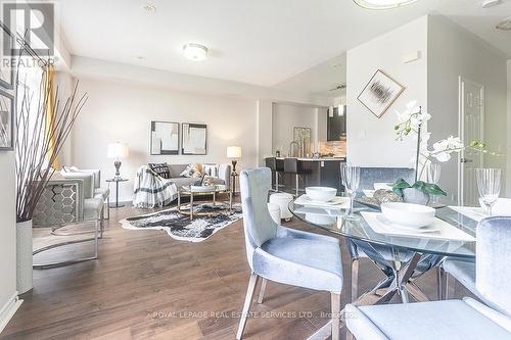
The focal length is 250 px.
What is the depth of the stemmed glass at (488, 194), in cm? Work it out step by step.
Edge pixels: (488, 168), (488, 215)
True size: about 20.3 cm
Size in the image = 215 - 168 = 47 px
Distance from the camera = focal length * true size / size in the image = 250 * 20.3 / 47 = 108.0 cm
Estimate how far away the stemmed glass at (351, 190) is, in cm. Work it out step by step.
Edge pixels: (350, 164), (350, 218)
True size: about 30.0 cm
Size in the image = 218 - 164 = 54 px
Distance from the camera = focal length * true size / size in the image = 250 * 30.0 / 54 = 138.9 cm
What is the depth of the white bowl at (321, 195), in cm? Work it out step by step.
Edge pixels: (305, 192), (336, 194)
True size: about 20.1 cm
Size in the image = sqrt((336 - 305)^2 + (194 - 192)^2) = 31 px
Distance from the camera = focal length * true size / size in the image = 250 * 20.1 / 31 = 162.1 cm
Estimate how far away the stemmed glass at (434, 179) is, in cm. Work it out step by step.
Edge pixels: (433, 163), (433, 203)
True size: about 22.9 cm
Size in the image = 203 - 163 = 40 px
Distance from the camera = focal length * true size / size in the image = 250 * 22.9 / 40 = 143.1 cm
